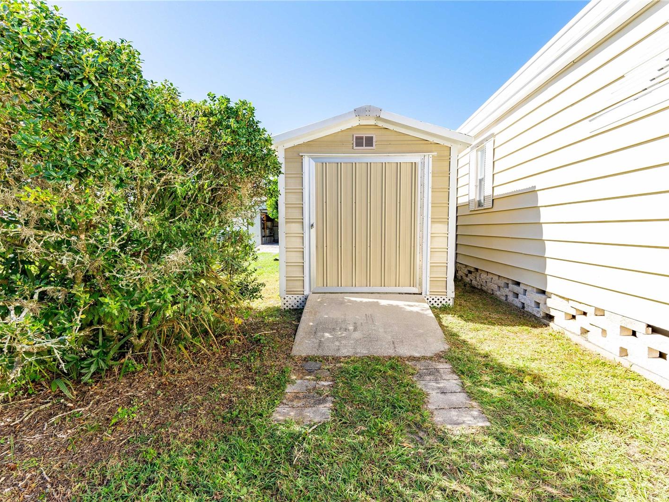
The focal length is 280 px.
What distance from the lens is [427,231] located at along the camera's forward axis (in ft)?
14.2

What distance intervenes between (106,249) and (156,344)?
3.58ft

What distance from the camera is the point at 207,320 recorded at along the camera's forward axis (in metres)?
2.93

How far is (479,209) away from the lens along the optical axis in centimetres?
552

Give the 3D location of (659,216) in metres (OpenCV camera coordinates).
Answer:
(2.71, -0.29, 2.22)

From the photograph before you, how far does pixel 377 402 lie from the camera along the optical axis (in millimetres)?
2060

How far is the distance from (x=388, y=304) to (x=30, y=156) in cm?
367

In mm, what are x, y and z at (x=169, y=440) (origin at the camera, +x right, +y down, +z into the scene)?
(-979, 1130, 1752)

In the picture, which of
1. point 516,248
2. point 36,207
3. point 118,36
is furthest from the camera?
point 516,248

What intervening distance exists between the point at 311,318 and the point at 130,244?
2125mm

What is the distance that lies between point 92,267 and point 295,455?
1741 mm

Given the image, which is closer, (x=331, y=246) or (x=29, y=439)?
(x=29, y=439)

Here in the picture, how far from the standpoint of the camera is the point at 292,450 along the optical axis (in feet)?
5.41

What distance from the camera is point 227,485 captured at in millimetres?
1438

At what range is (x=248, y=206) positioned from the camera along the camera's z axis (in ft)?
10.1

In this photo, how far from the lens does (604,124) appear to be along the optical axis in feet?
8.76

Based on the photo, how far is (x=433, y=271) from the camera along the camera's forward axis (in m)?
4.42

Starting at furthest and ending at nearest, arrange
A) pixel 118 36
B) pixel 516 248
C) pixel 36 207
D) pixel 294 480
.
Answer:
pixel 516 248, pixel 118 36, pixel 36 207, pixel 294 480

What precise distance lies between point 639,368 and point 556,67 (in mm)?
3435

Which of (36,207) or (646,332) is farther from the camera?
(646,332)

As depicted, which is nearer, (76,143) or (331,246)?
(76,143)

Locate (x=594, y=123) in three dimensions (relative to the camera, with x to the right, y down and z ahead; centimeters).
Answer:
(271, -132, 281)

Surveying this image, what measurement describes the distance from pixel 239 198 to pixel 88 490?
7.33ft
